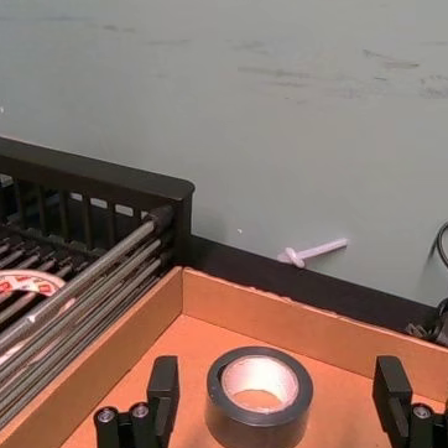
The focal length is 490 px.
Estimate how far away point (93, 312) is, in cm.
27.9
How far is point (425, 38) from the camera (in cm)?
33.0
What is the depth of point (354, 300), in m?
0.40
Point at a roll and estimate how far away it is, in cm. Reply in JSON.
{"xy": [259, 385], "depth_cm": 29.8}
